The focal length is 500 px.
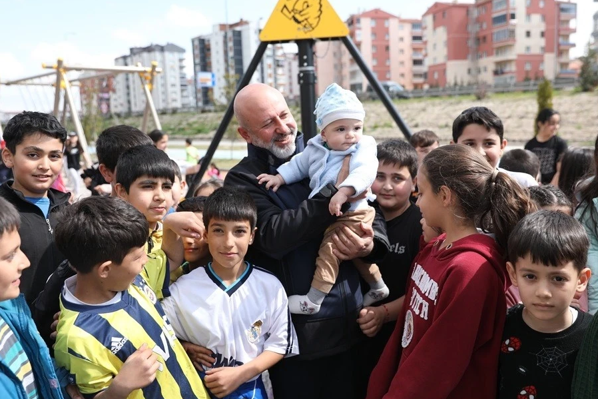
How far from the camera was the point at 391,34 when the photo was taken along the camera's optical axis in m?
71.2

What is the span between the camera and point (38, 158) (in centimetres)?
241

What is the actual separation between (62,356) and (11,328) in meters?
0.20

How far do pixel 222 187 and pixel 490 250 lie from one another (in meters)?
1.14

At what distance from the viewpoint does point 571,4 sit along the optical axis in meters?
62.1

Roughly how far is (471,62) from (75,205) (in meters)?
66.3

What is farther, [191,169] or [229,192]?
[191,169]

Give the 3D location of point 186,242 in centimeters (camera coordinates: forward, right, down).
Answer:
(227, -51, 19)

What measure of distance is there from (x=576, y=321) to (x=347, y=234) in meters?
0.92

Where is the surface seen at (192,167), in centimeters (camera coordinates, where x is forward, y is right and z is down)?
(974, -206, -62)

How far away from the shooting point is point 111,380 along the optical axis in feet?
5.79

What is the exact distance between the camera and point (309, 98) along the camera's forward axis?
3.64 metres

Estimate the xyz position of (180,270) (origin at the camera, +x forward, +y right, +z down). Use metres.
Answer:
(2.27, -0.53, 0.32)

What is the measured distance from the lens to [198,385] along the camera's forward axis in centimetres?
201

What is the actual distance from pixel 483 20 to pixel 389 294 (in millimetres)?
66231

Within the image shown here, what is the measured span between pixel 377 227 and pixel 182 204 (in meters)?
1.07

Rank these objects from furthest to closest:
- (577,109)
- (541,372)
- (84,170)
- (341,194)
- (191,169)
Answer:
1. (577,109)
2. (191,169)
3. (84,170)
4. (341,194)
5. (541,372)

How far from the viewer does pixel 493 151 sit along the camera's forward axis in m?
2.97

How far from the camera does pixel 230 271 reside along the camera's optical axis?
85.6 inches

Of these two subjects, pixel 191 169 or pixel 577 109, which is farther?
pixel 577 109

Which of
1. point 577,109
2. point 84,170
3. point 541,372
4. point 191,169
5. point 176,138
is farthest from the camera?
point 176,138

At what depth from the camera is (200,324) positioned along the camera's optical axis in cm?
207
